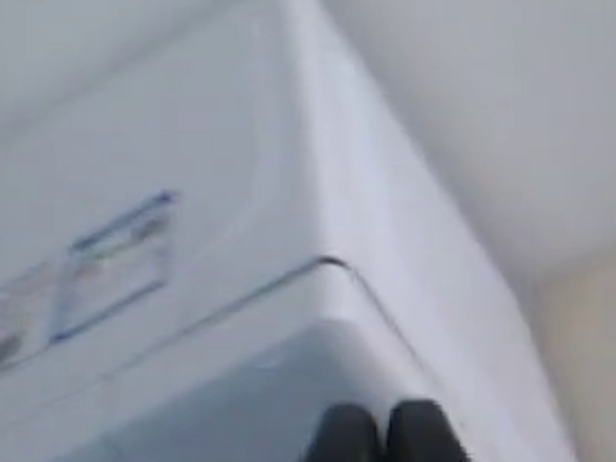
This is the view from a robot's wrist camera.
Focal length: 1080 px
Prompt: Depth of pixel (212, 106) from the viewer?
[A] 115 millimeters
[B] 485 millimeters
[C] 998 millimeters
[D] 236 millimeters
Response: B

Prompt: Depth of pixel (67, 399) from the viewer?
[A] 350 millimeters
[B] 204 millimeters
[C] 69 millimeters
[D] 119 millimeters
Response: A

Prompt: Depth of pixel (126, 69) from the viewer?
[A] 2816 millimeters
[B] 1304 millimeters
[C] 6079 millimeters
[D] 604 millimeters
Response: D

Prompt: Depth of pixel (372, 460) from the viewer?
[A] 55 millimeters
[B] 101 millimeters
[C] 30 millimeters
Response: B

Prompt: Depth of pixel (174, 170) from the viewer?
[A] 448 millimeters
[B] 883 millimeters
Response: A

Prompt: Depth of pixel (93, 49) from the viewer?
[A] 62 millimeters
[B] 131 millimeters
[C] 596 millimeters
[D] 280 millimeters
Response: C

